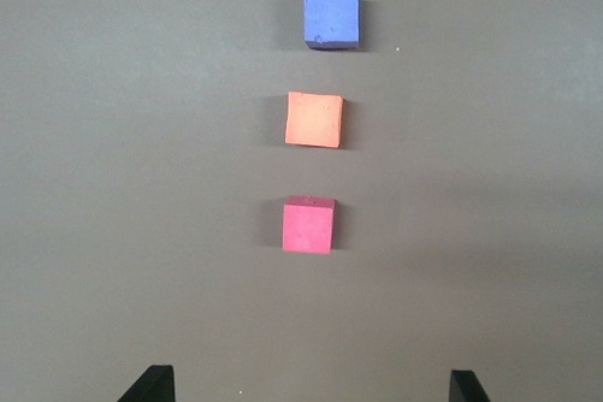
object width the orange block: 66 millimeters
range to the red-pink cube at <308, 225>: 576 millimeters
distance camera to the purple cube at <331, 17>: 520 millimeters
